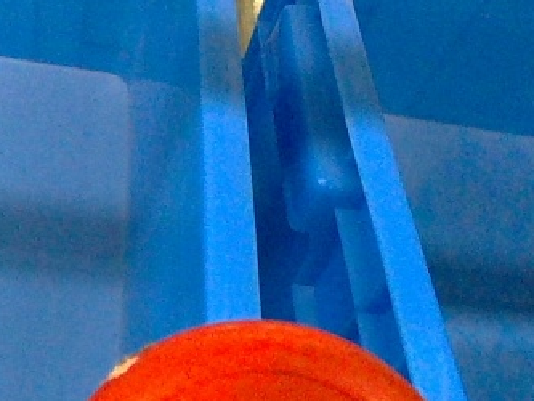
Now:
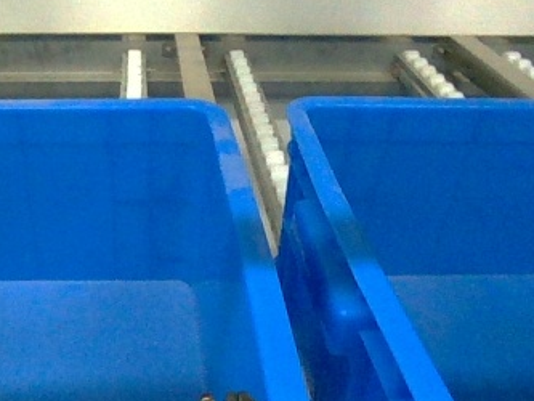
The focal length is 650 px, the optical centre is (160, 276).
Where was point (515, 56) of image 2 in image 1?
out of view
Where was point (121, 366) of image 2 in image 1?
[27, 176]
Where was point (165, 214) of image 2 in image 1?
out of view
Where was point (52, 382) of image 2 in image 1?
out of view
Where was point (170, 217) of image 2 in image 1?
out of view
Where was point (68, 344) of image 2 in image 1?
out of view
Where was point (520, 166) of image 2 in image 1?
out of view
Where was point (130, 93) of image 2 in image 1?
out of view
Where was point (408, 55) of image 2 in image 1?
out of view
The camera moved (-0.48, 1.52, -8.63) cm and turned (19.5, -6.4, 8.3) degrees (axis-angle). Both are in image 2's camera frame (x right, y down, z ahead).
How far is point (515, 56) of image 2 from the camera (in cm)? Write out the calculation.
Same point in image 1: out of view, so can't triangulate
Depth ≈ 100.8 cm
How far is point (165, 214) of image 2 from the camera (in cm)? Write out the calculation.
Same point in image 1: out of view, so can't triangulate
Depth ≈ 48.8 cm
